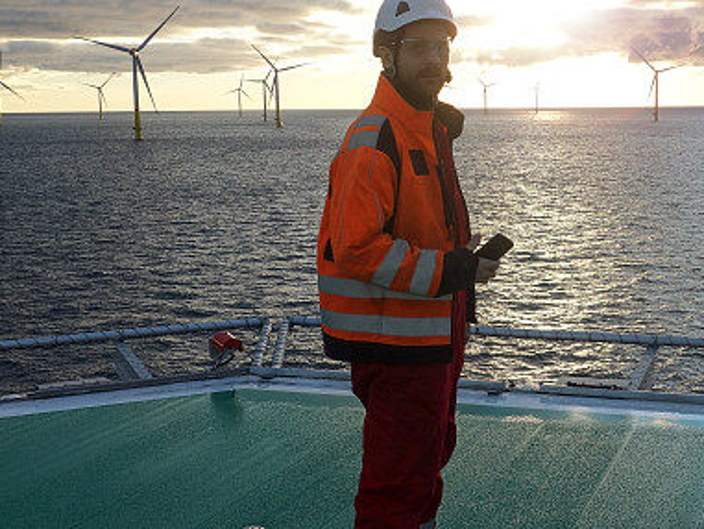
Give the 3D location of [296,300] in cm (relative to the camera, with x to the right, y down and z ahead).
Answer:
(-206, 140, 3548)

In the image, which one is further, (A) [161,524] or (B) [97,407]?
(B) [97,407]

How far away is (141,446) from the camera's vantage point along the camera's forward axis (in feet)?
22.1

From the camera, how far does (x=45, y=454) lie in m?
6.62

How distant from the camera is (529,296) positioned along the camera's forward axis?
35.8 meters

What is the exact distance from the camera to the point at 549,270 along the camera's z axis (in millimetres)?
41474

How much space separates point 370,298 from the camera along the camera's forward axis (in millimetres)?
4025

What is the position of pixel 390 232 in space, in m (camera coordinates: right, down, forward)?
(0.18, -0.14, 4.04)

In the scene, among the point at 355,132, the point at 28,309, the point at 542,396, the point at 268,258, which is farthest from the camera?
the point at 268,258

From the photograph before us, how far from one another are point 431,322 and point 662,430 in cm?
331

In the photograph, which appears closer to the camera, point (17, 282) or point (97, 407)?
point (97, 407)

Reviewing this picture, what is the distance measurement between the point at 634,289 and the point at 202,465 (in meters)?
33.3

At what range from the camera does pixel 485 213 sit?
64.9 meters

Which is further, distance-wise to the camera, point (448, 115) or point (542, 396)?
point (542, 396)

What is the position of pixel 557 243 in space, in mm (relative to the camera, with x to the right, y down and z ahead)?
(11597, -1195, 50064)

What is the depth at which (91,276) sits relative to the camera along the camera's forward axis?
4148 cm

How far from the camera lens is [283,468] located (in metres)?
6.13

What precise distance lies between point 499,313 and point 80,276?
19634 millimetres

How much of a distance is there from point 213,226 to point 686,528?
53.7 m

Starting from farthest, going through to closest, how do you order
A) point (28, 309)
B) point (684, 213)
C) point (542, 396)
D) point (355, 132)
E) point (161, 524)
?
point (684, 213), point (28, 309), point (542, 396), point (161, 524), point (355, 132)

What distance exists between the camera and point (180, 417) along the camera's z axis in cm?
738

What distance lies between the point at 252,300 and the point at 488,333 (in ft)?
94.5

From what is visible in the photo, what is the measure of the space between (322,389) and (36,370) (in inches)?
911
